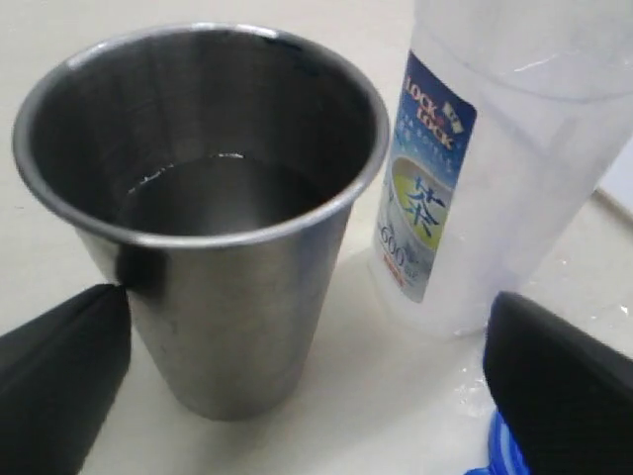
- How far away does the spot at pixel x=135, y=179 sit from the point where this was shot? Give it in cm.
= 16
- Between the spot at pixel x=572, y=426 and the spot at pixel x=57, y=39, what's the distance? Give it in cm.
= 41
- What's the z-distance of the spot at pixel x=513, y=328 from the camera? Give it in cm.
= 10
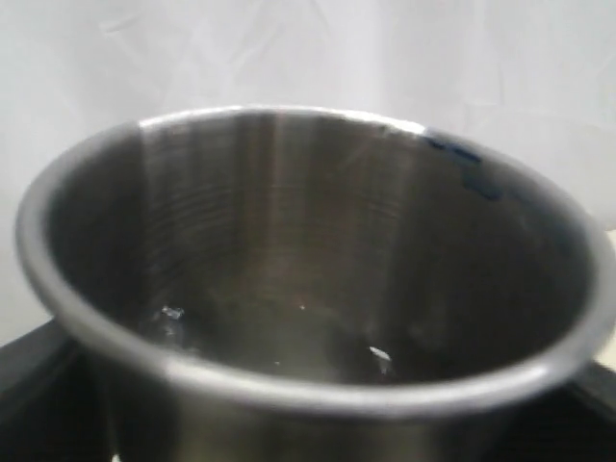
- How far away does the spot at pixel x=319, y=68 sit from the point where this was shot? Give it in cm.
= 39
- Between the spot at pixel x=319, y=68 and the spot at pixel x=133, y=62, what's the distance? Give it in cm.
= 14
- What's the z-distance of the spot at pixel x=133, y=62 from the camera? Give it in cm.
= 33
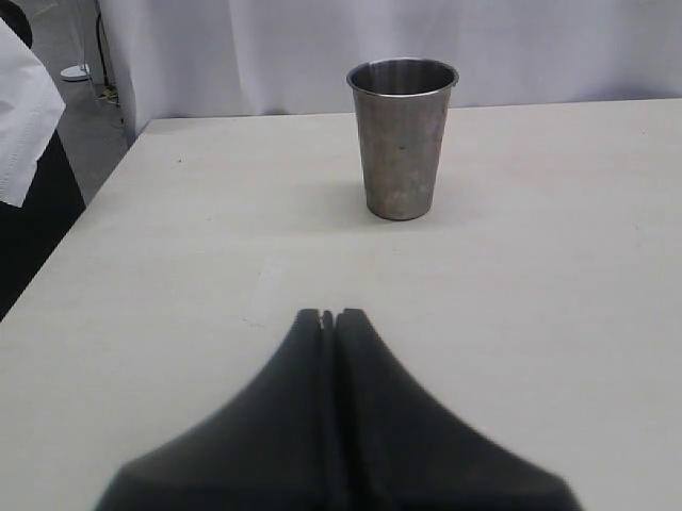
- How far away does the spot at pixel x=568, y=472 sit from the point where this was shot? Give it in cm.
= 28
- What's the z-distance of the spot at pixel x=571, y=472 from the camera? Give it in cm.
= 28
